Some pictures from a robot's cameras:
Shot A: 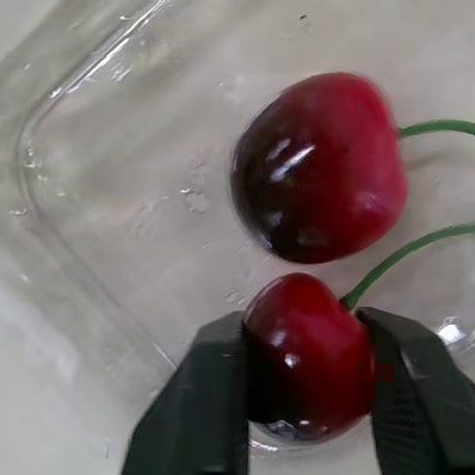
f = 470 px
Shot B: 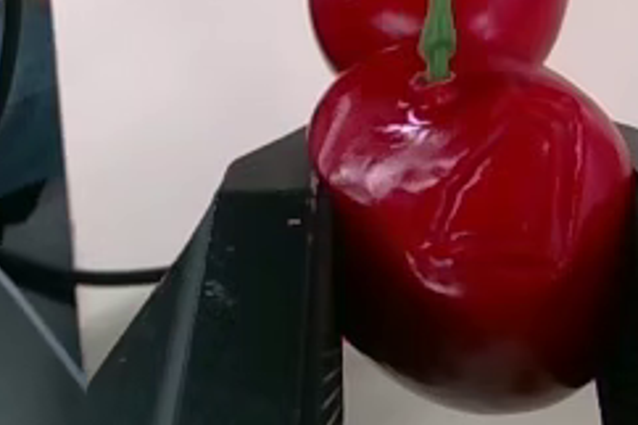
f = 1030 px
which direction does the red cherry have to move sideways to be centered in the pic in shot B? Left.
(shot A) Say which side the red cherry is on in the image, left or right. Right.
